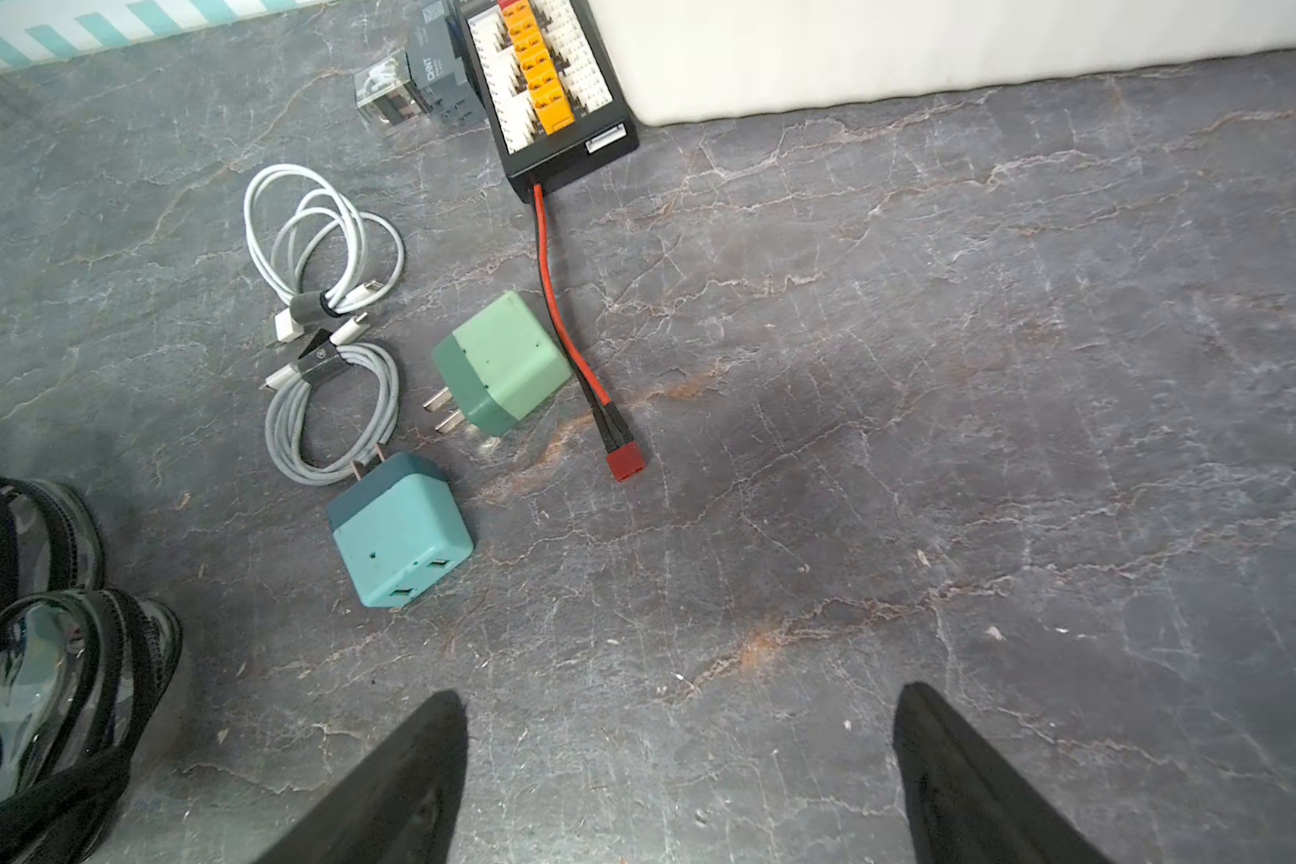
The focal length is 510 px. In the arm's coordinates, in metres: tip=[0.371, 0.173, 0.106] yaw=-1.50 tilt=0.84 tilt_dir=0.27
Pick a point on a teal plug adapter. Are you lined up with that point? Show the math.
Teal plug adapter: pixel (400, 540)
Going straight down, the gripper lands at: (733, 692)
Error right in the picture ≈ -0.124 m
Error up in the picture ≈ 0.049 m
Picture right, in the arm's axes = (cos(yaw), sin(yaw)) = (cos(-1.50), sin(-1.50)) = (0.071, -0.997)
Picture up, in the arm's axes = (-sin(yaw), cos(yaw)) = (0.997, 0.071)
Move = error right * picture right + error up * picture up = -0.124 * (0.071, -0.997) + 0.049 * (0.997, 0.071) = (0.040, 0.127) m
Goal = tip + move = (0.371, 0.173) + (0.040, 0.127) = (0.411, 0.300) m
Length of the move = sqrt(0.040^2 + 0.127^2) = 0.133 m
Lined up (within 0.02 m)? 0.133 >= 0.02, so no
